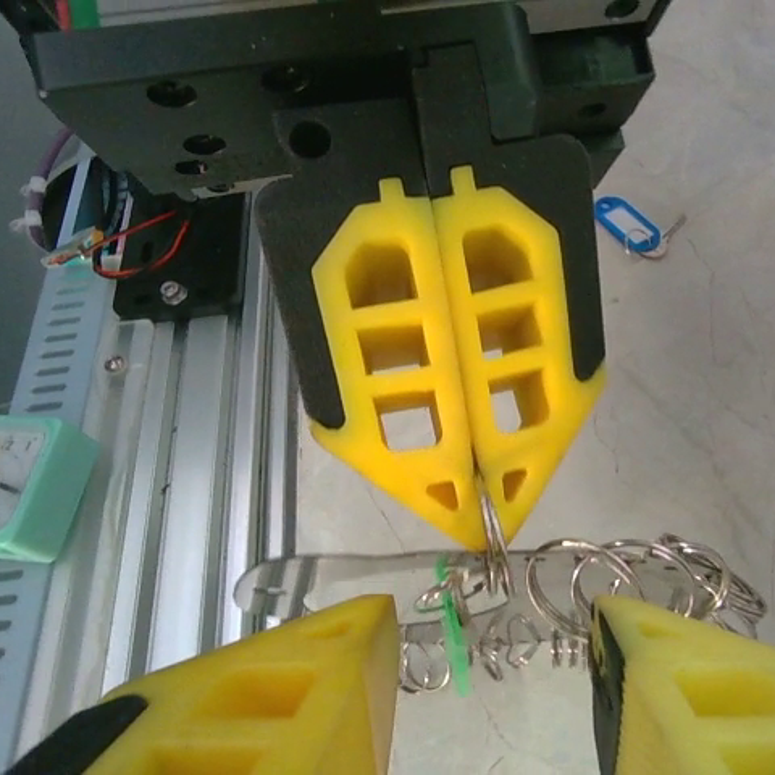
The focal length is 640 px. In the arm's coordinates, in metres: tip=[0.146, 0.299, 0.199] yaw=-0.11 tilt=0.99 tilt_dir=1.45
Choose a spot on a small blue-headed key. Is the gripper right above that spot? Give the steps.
Small blue-headed key: at (624, 223)
Where the gripper would land: (484, 711)
Offset right in the image ≈ 0.085 m
Offset up in the image ≈ 0.260 m
Image right, in the arm's axes = (cos(yaw), sin(yaw)) = (cos(-0.11), sin(-0.11)) = (0.994, -0.110)
Image up, in the arm's axes = (-sin(yaw), cos(yaw)) = (0.110, 0.994)
Move = offset right · image right + offset up · image up = 0.085 · (0.994, -0.110) + 0.260 · (0.110, 0.994) = (0.113, 0.249) m
Target = tip + move = (0.146, 0.299) + (0.113, 0.249) = (0.259, 0.548) m
Length of the move = √(0.113² + 0.249²) = 0.273 m
Lined up (within 0.02 m)? 0.273 ≥ 0.02, so no
